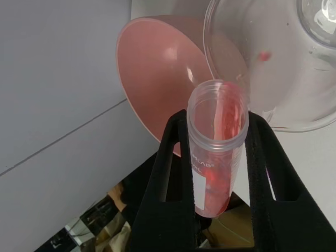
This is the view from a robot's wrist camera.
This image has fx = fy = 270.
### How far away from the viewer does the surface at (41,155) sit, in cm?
approximately 41 cm

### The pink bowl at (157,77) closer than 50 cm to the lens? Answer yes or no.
yes

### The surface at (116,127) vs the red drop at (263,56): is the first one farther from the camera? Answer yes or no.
yes

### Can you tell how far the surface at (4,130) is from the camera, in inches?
approximately 13 in

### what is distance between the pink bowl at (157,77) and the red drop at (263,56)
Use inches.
approximately 5 in

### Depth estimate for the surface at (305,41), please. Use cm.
approximately 21 cm

